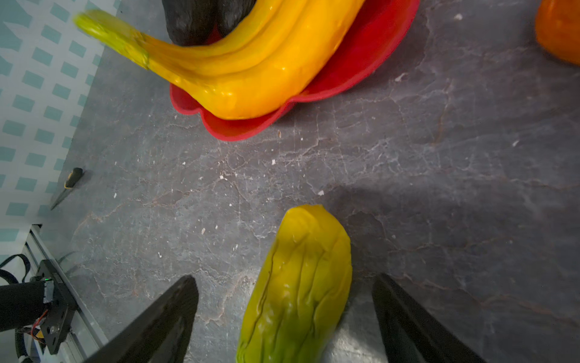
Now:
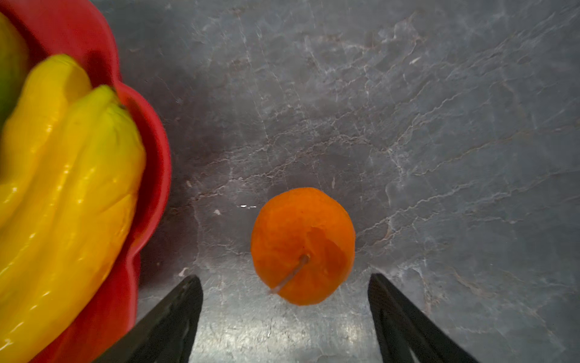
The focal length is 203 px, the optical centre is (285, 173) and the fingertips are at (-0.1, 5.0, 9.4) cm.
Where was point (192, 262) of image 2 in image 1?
[414, 67]
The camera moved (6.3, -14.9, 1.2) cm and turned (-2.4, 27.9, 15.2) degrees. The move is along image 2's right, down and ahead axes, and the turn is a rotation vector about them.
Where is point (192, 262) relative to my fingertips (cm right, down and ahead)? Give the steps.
Same point in image 1: (414, 67)
Lens distortion: small
Corrected for the turn = (414, 67) rotated by (2.4, -27.9, -15.2) degrees = (275, 56)
Parallax in y = 56 - 262 = -206 px
Pixels from centre = 56 - 173 = -117 px
Depth = (focal length · move down - pixels from centre · move ahead) / parallax = (203 · (-14.9) - (-117) · 1.2) / (-206) = (-3024.7 - (-140.4)) / (-206) = -2884.3 / (-206) = 14.0 cm
Right of the camera ≈ -6.4 cm
Down from the camera ≈ 5.7 cm
Offset = (right, down, depth) - fingertips = (-6.4, 5.7, 14.0) - (-0.1, 5.0, 9.4) = (-6.3, 0.7, 4.6) cm
Would closing now pinch that exact spot? no
